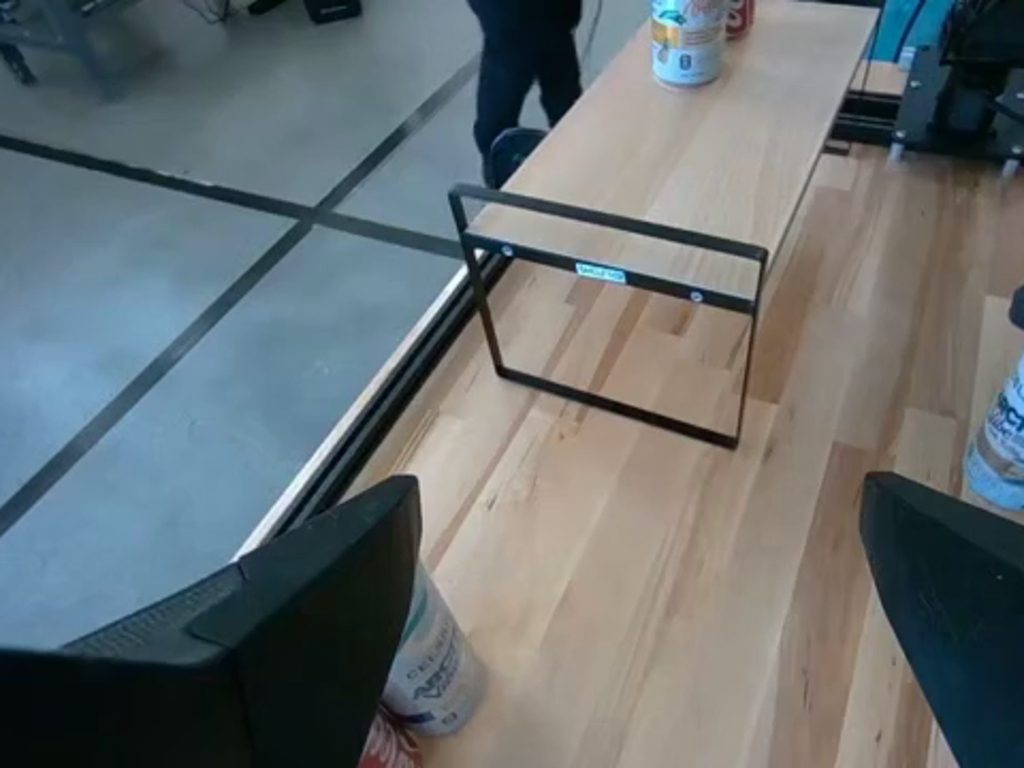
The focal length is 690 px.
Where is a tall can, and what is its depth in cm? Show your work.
Location: (673, 39)
Edges: (653, 43), (724, 43)
Size in pixels = 724 - 653 = 71 px
Actual size ≈ 5.4 cm
Depth = focal length * actual size / size in pixels = 690 * 5.4 / 71 = 52.5 cm
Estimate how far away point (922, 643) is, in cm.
9.0
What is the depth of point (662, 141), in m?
0.50
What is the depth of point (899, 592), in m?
0.10
